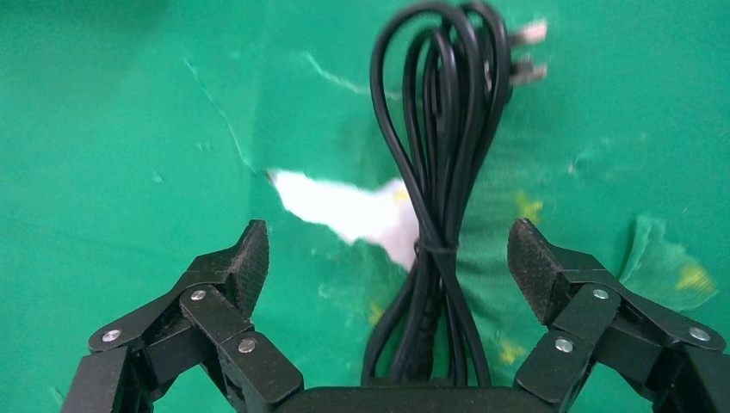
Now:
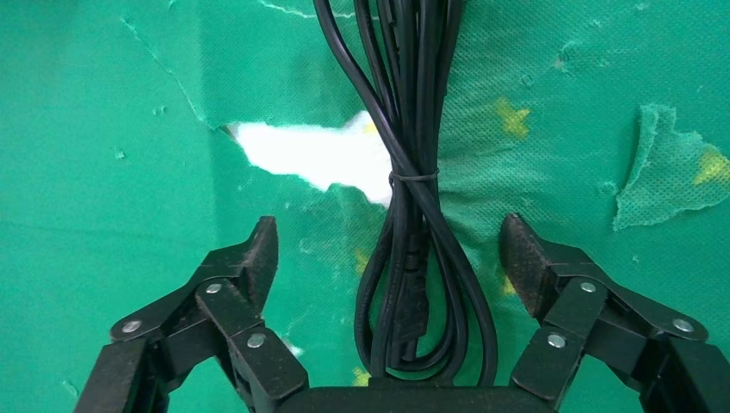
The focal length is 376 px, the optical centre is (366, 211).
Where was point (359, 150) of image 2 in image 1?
[388, 213]
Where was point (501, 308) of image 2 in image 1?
[499, 374]
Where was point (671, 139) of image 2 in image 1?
[658, 248]
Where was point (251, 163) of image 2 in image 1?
[285, 208]
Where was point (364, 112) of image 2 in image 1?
[398, 180]
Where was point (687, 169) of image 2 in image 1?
[670, 276]
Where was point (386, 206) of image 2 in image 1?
[406, 266]
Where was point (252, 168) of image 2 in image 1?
[285, 212]
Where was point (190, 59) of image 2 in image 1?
[244, 107]
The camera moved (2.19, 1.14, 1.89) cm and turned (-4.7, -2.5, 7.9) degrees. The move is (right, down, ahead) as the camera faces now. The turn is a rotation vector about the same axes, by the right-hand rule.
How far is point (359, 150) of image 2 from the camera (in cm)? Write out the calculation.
Match in image 1: (388, 213)
Lens distortion: small
With the camera's turn undone = (388, 213) rotated by (4.7, 2.5, -7.9) degrees = (403, 178)
Parallax in x = 403 - 359 = 44 px
Pixels from centre = 403 - 366 = 37 px
Depth = (focal length * move right - pixels from centre * move ahead) / parallax = (376 * 2.19 - 37 * 1.89) / 44 = (823.44 - 69.93) / 44 = 753.51 / 44 = 17.1 cm
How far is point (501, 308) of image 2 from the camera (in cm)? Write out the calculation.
Match in image 1: (499, 374)
Lens distortion: small
With the camera's turn undone = (499, 374) rotated by (4.7, 2.5, -7.9) degrees = (532, 321)
Parallax in x = 532 - 501 = 31 px
Pixels from centre = 532 - 366 = 166 px
Depth = (focal length * move right - pixels from centre * move ahead) / parallax = (376 * 2.19 - 166 * 1.89) / 31 = (823.44 - 313.74) / 31 = 509.7 / 31 = 16.4 cm
